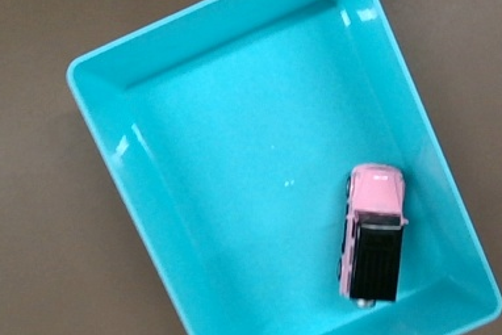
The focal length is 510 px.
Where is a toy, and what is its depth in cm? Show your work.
Position in the image: (375, 221)
Endpoints: (344, 232), (402, 239)
Size in the image = sqrt((402 - 344)**2 + (239 - 232)**2) = 58 px
Physical size ~ 5.4 cm
Distance = focal length * physical size / size in the image = 510 * 5.4 / 58 = 47.5 cm
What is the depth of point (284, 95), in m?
0.49
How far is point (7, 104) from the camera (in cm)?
48.7
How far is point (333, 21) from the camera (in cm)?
48.9
